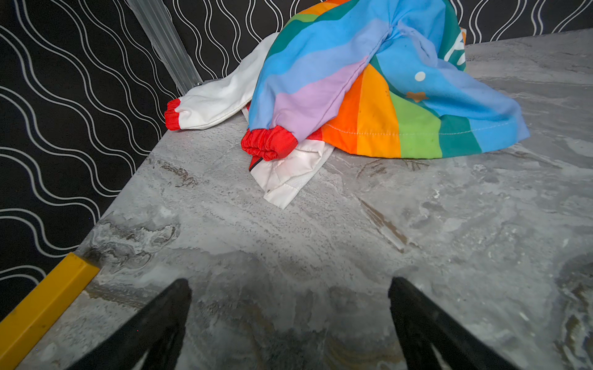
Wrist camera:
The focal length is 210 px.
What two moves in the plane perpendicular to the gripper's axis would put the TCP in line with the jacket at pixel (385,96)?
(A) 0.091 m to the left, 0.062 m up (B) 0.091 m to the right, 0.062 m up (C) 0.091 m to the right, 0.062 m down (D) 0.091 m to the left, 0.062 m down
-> (B) 0.091 m to the right, 0.062 m up
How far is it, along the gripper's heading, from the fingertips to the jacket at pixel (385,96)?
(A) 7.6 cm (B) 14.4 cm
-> (B) 14.4 cm
